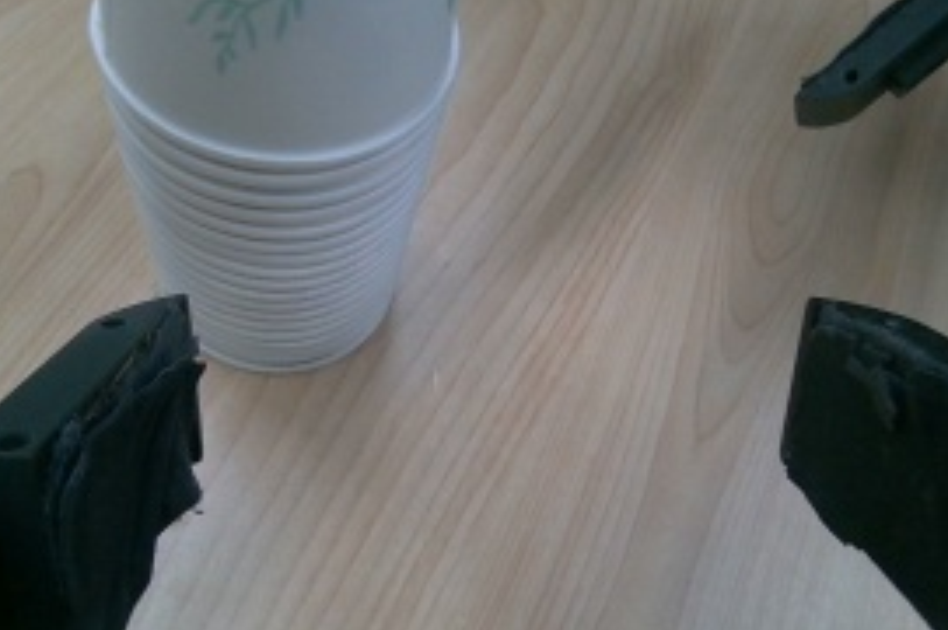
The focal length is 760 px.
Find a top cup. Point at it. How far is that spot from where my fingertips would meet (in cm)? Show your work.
Where the fingertips would meet: at (484, 342), depth: about 11.2 cm
Top cup: at (278, 22), depth: about 11.6 cm
Ahead = object depth - fingertip depth = 11.6 - 11.2 = 0.4 cm
Right of the fingertips: about -3.1 cm
Down from the fingertips: about -4.9 cm
Total distance = sqrt(ahead^2 + right^2 + down^2) = sqrt(0.4^2 + (-3.1)^2 + (-4.9)^2) = 5.8 cm
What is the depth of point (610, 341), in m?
0.24
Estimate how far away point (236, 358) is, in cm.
21.4
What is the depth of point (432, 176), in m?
0.26
